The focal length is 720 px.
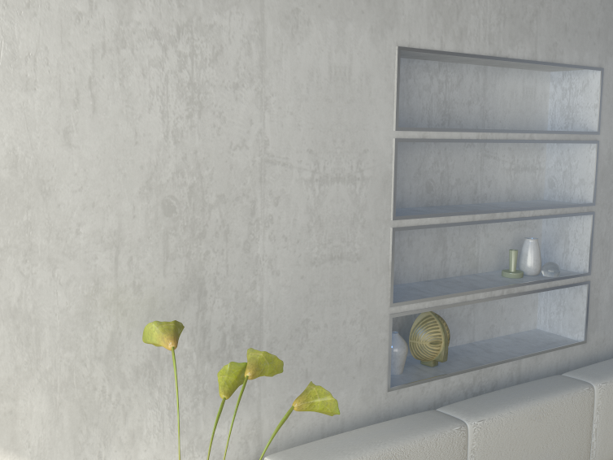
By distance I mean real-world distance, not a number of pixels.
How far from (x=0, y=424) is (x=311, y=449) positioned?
0.71 meters

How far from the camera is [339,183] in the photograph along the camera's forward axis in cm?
192

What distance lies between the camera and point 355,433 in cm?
189

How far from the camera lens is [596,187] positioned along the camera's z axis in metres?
2.52

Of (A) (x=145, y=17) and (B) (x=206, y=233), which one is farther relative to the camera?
(B) (x=206, y=233)

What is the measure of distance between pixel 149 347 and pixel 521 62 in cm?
149

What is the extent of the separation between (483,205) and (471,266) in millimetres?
226

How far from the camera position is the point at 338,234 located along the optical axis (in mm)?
1936

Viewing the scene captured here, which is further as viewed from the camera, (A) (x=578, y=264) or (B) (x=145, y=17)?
(A) (x=578, y=264)

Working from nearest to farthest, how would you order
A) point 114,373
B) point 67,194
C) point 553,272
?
1. point 67,194
2. point 114,373
3. point 553,272

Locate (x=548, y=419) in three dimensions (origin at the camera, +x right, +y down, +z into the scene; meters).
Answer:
(0.72, 0.57, 2.15)

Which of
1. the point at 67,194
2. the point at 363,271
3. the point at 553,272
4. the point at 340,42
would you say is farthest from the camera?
the point at 553,272

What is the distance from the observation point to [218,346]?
1778 millimetres

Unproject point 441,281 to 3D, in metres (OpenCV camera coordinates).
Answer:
(0.45, 0.17, 2.41)

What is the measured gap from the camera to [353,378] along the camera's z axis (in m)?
2.03

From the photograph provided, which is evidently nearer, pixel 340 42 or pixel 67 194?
pixel 67 194

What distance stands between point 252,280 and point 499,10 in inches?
44.5

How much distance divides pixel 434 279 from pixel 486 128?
0.56 meters

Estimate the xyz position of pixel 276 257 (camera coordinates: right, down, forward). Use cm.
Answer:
(-8, 7, 184)

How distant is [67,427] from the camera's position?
1600 mm

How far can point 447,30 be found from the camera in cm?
206

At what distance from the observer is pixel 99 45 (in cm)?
153

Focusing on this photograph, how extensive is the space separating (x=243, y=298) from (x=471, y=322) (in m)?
1.09
